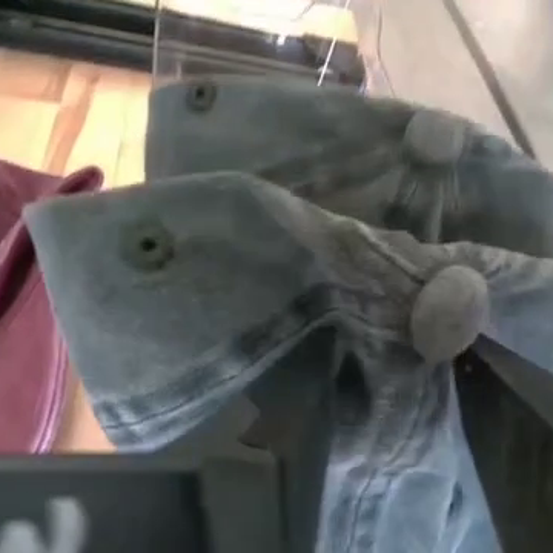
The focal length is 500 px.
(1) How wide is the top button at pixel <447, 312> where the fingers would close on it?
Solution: 0.018 m.
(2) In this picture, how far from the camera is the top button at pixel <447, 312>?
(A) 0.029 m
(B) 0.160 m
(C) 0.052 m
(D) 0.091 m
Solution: D
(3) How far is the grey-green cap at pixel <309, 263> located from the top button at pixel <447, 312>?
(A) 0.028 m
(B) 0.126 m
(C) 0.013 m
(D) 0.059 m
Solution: A
